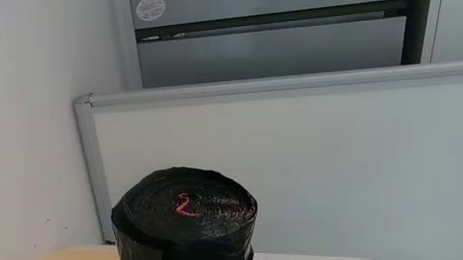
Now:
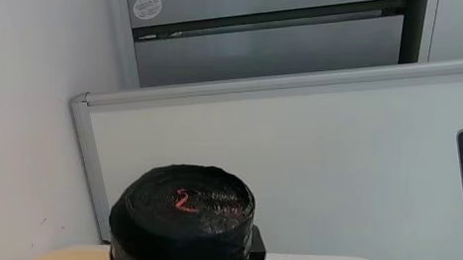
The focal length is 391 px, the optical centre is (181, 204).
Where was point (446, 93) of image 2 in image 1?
[449, 94]
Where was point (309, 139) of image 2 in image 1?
[311, 140]
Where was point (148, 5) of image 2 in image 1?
[151, 6]
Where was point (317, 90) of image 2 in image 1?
[319, 91]
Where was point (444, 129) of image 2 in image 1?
[447, 130]
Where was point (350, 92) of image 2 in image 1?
[353, 93]
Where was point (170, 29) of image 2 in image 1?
[173, 30]
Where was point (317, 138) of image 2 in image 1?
[319, 139]
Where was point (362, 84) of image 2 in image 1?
[365, 85]
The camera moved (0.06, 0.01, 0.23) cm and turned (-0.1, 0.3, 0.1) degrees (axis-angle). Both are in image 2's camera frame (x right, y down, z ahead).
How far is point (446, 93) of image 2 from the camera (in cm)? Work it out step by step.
In image 1: (449, 94)
Lens distortion: small
Corrected for the turn = (449, 94) rotated by (0.1, -0.3, -0.1) degrees = (446, 93)
Disparity in x = 446 - 446 = 0 px, too small to triangulate
Depth by eye ~ 62.6 cm
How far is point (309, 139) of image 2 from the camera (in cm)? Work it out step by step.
In image 1: (311, 140)
Lens distortion: small
Corrected for the turn = (311, 140) rotated by (0.1, -0.3, -0.1) degrees = (309, 139)
Disparity in x = 309 - 309 = 0 px, too small to triangulate
Depth by eye ~ 69.0 cm
